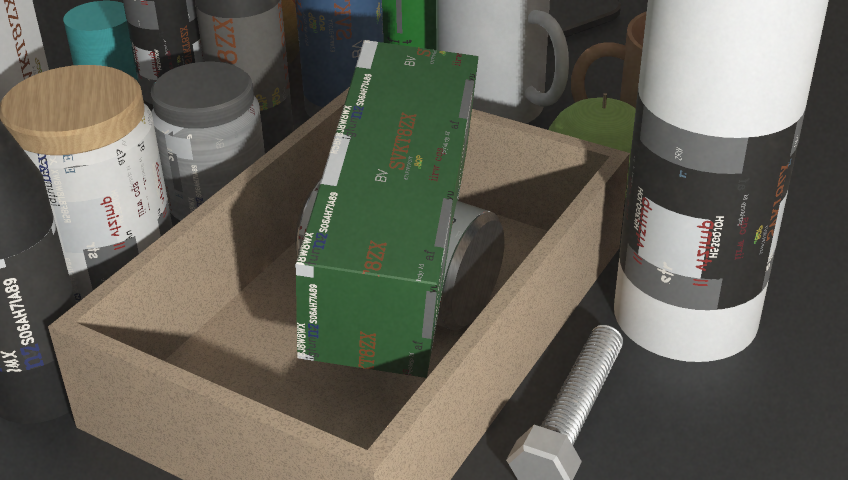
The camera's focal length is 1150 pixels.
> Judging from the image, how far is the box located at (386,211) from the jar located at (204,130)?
approx 20.1 centimetres
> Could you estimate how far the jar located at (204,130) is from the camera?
I'd say 73.8 centimetres.
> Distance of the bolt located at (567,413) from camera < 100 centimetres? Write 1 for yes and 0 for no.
1
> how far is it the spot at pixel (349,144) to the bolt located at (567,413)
The distance is about 18.6 centimetres.
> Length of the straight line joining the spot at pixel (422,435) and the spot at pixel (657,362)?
Just about 18.7 centimetres.
